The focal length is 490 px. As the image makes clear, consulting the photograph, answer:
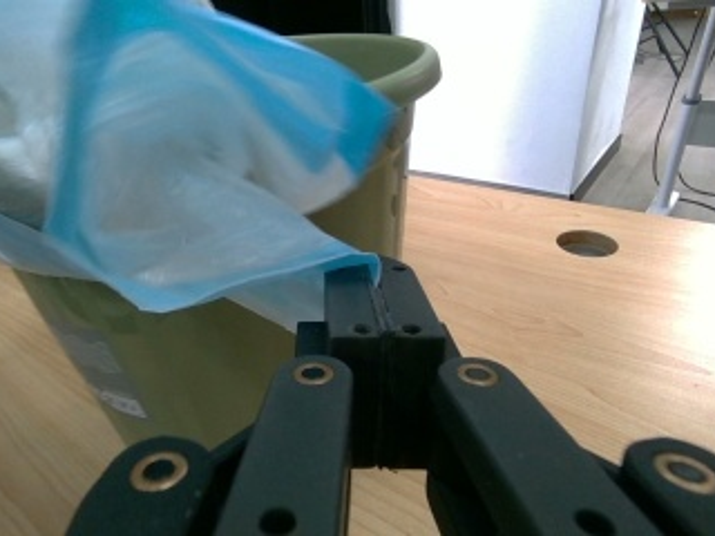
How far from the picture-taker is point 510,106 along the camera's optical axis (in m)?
1.758

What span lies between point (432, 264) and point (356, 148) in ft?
1.019

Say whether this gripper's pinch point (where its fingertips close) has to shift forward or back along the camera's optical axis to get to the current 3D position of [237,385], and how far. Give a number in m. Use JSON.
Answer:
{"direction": "forward", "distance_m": 0.077}

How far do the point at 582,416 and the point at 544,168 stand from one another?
168.2 cm

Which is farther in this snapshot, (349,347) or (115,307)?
(115,307)

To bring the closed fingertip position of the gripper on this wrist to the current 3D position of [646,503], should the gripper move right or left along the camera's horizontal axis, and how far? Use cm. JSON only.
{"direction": "right", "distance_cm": 3.0}

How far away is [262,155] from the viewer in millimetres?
128

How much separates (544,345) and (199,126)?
0.282 m

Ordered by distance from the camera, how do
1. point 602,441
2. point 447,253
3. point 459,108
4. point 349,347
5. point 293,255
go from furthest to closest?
point 459,108
point 447,253
point 602,441
point 293,255
point 349,347

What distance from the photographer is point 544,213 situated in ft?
1.645

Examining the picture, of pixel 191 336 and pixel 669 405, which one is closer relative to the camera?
pixel 191 336

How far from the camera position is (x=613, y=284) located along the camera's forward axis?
389 millimetres

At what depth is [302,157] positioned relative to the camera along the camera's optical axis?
5.03 inches

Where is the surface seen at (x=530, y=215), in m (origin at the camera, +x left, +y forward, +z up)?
(-0.172, 0.500, 0.053)

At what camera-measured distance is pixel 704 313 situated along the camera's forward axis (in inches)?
13.88

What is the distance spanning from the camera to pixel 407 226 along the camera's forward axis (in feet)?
1.624

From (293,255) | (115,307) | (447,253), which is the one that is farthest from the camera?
(447,253)

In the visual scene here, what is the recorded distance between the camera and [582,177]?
1.879m

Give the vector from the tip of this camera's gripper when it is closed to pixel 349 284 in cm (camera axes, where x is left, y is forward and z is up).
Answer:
(0.2, -1.4, 0.3)

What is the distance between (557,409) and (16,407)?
0.345 meters

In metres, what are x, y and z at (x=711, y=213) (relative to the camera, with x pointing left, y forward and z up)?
(-1.220, 1.761, 0.190)

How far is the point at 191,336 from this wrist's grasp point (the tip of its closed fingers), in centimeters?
8.6

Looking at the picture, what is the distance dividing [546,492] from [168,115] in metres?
0.121

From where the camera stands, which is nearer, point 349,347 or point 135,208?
point 349,347

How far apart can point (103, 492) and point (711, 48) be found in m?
1.923

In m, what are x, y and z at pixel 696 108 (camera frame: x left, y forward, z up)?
(-1.040, 1.567, 0.493)

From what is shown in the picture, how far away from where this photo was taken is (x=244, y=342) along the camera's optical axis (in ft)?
0.589
